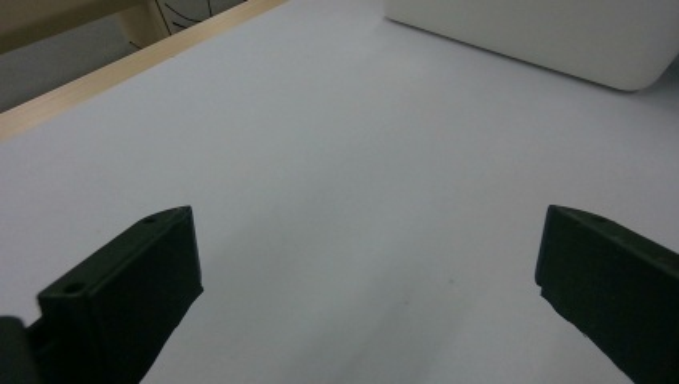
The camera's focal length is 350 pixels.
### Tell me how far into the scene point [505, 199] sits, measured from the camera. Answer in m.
Depth: 0.226 m.

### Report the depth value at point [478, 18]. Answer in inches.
12.6 in.

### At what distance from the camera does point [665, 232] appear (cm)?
Close to 20.3 cm.

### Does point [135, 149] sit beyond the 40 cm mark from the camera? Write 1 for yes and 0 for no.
0

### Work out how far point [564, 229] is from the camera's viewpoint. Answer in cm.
Roughly 8.5 cm.

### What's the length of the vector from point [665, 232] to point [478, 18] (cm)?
Just about 22.7 cm.

